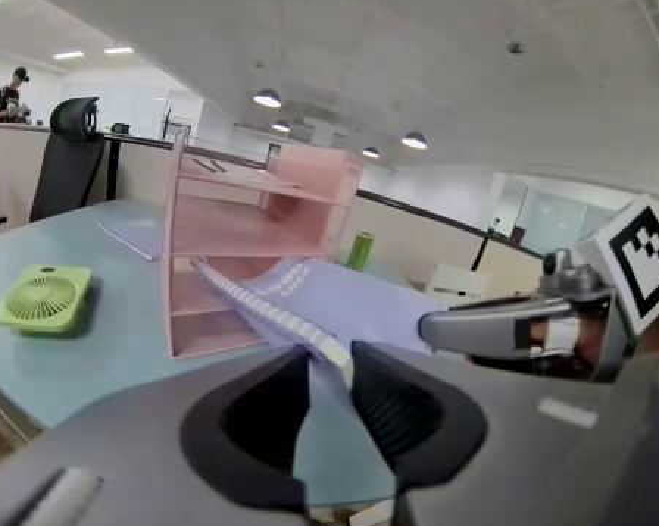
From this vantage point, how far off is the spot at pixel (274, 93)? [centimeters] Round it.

Approximately 322cm.

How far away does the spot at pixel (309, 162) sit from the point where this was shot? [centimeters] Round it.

42cm from the camera.

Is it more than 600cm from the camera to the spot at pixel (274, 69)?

no

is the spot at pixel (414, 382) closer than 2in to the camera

no

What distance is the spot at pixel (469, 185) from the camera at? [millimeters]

That's 4286mm.

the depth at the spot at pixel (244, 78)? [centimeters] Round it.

Estimated at 381cm.

